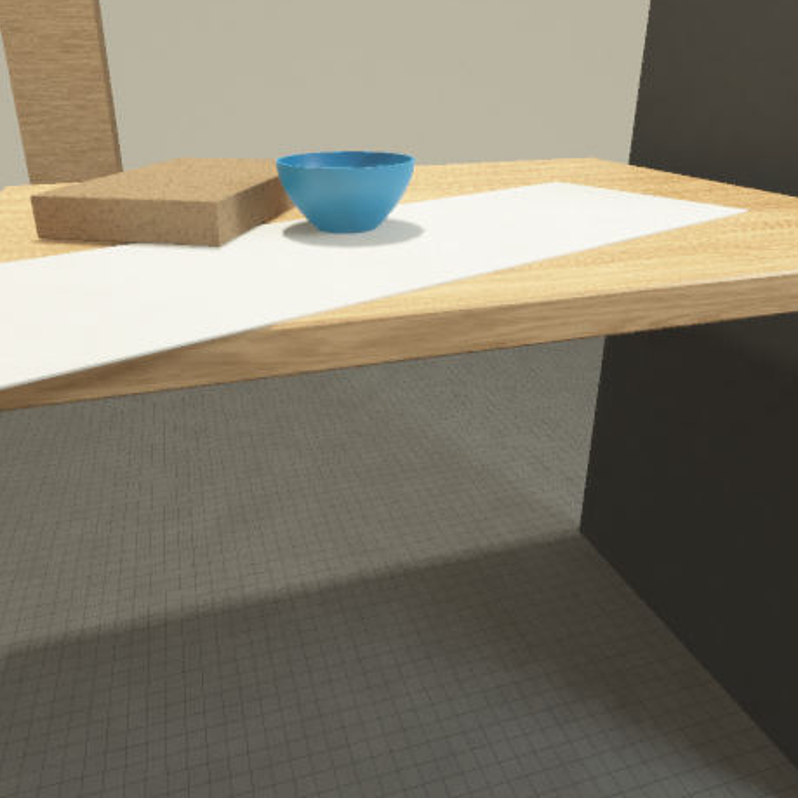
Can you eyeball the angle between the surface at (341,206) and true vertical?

31°

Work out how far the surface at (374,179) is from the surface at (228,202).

10.6 cm

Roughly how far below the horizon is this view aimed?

27°

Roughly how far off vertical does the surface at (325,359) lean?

1°

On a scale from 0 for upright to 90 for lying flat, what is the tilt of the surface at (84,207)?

1°

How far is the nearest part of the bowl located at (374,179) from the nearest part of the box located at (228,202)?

2.3 cm

